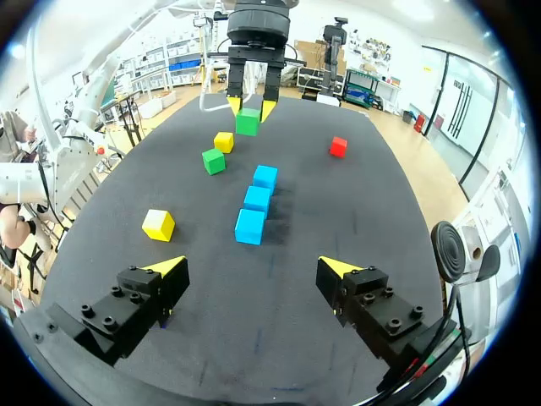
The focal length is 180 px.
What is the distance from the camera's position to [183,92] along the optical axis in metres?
3.25

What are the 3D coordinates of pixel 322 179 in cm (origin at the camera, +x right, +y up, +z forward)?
(11.1, 2.9, 29.7)

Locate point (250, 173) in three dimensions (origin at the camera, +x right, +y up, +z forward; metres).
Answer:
(-0.014, 0.039, 0.301)

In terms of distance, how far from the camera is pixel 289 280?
0.18 meters

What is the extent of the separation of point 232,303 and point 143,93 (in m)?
5.17

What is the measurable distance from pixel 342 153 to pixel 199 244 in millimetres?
316

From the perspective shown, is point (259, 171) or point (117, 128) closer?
point (259, 171)

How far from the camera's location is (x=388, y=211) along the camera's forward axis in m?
0.25

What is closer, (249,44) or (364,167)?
(249,44)

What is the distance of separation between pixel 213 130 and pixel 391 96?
496.6cm

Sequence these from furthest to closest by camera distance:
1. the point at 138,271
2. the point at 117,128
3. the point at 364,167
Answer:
the point at 117,128, the point at 364,167, the point at 138,271

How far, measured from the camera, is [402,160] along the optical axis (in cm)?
175.3

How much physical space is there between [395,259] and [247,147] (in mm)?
335

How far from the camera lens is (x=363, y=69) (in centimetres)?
281.8

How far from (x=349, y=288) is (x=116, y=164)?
7.311 ft

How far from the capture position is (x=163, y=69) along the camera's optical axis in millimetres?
2437

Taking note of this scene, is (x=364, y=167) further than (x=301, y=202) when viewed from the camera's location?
Yes

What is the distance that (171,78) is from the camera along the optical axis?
3.35 m

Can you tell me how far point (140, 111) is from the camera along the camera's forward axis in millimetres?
2258

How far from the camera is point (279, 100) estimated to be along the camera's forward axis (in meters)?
0.56

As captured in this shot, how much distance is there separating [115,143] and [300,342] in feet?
9.39

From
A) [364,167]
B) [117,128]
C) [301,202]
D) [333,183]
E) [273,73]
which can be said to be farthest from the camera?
[117,128]

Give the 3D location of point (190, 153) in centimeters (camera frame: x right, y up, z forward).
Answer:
(-13.8, 8.8, 33.8)
